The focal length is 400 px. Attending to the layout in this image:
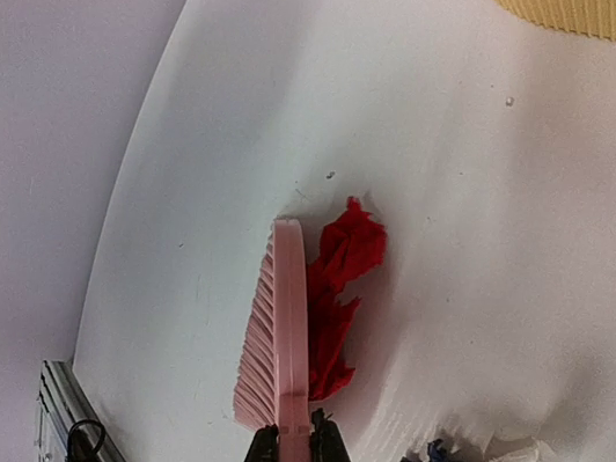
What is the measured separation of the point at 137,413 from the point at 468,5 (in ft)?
1.187

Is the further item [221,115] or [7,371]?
[7,371]

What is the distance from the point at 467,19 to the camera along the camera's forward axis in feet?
0.546

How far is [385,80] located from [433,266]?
0.098 m

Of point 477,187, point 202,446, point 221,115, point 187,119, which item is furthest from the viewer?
point 187,119

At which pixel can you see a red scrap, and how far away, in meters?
(334, 292), 0.169 meters

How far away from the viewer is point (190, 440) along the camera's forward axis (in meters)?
0.236

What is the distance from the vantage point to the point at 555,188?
0.133 m

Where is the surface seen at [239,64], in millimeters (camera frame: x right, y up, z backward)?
(-50, 123, -273)

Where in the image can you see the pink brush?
(279,321)

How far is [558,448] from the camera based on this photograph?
0.112 m

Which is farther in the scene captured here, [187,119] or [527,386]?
[187,119]

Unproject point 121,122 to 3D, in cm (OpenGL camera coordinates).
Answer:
(-19.5, 11.5, -37.6)

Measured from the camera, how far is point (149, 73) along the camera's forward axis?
15.12 inches

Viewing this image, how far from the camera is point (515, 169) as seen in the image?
14.5cm

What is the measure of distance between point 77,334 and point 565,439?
0.463m

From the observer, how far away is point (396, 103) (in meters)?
0.185

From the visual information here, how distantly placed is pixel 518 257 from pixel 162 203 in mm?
258

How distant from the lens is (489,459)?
127 mm
